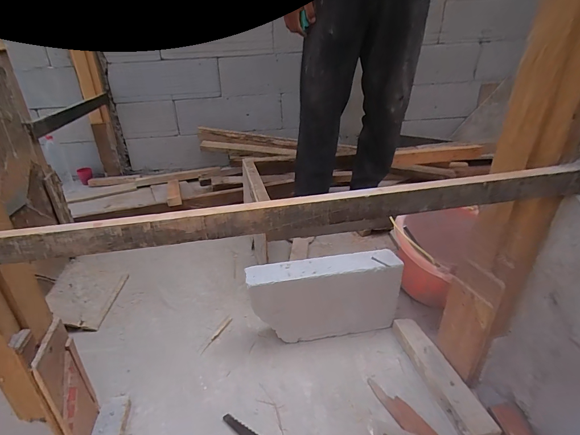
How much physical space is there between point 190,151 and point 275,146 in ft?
1.833

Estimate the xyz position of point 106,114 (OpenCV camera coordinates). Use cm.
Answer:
(-105.9, -59.6, 177.2)

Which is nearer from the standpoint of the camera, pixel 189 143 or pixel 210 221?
pixel 210 221

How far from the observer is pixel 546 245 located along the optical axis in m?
0.576

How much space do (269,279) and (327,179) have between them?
65.5cm

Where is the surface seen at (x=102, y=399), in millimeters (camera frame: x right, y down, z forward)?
(-395, 382, 645)

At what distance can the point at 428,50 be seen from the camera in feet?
6.780

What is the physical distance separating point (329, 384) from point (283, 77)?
1659mm

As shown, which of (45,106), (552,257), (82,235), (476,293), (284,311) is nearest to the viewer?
(82,235)

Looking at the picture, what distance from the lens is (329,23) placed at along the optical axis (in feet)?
3.443

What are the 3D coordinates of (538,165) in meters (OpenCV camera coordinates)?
(0.369, -0.079, 0.533)

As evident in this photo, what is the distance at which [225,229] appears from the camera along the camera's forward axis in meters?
0.394

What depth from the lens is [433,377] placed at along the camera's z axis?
72.4 cm

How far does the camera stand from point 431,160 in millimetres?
1602

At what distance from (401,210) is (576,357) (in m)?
0.383

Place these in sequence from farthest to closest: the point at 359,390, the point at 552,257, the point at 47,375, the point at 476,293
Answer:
the point at 359,390 > the point at 476,293 > the point at 552,257 > the point at 47,375

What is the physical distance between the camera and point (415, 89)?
2224mm

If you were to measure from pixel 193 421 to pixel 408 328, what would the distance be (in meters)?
0.541

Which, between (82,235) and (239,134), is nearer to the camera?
(82,235)

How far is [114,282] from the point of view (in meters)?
1.017

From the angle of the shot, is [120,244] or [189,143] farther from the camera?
[189,143]

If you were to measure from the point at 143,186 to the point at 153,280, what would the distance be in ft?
3.116

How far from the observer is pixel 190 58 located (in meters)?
1.756
